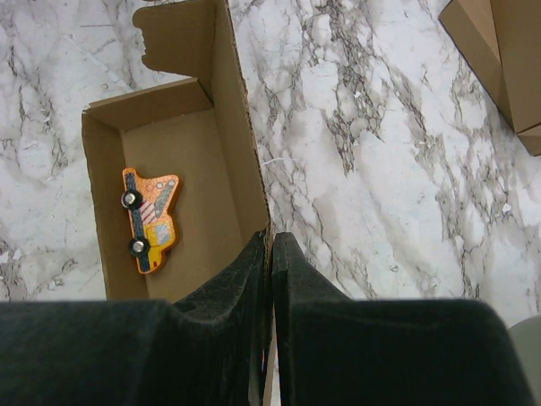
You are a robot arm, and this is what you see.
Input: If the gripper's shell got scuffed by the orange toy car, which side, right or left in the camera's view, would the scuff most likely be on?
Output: Left.
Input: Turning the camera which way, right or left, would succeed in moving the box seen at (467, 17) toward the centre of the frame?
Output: Right.
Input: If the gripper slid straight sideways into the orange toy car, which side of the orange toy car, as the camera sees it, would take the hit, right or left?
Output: Right.
